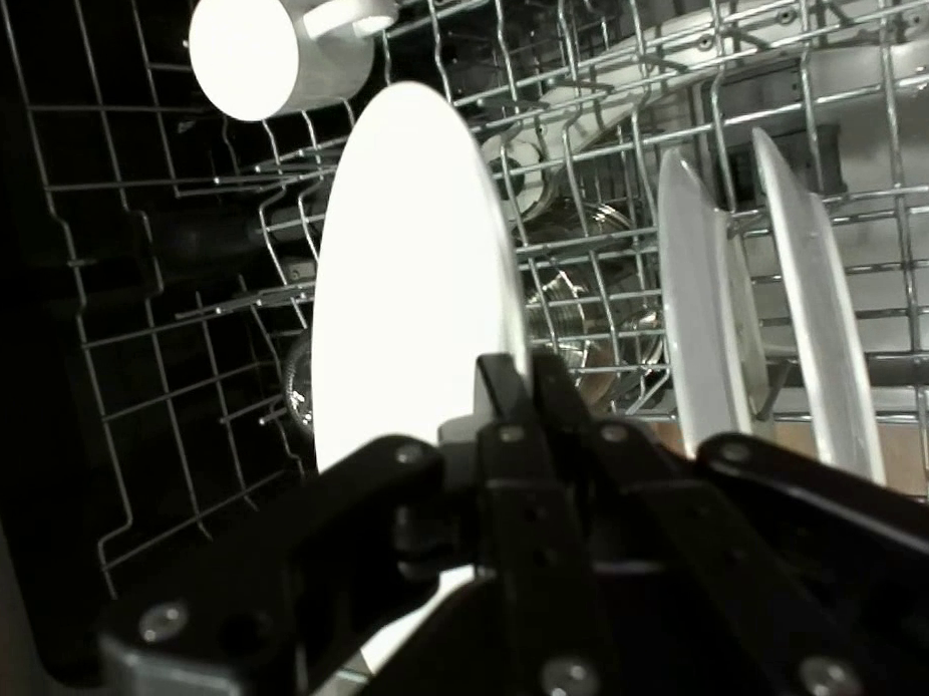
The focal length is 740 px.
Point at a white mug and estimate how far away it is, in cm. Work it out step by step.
Position in the image: (249, 49)
Endpoints: (187, 47), (375, 56)
Size in the image = sqrt((375 - 187)**2 + (56 - 47)**2) = 188 px
Real size ~ 12.2 cm
Depth = focal length * real size / size in the image = 740 * 12.2 / 188 = 48.0 cm
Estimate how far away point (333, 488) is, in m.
0.112
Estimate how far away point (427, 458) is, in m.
0.120
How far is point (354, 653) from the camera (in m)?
0.112
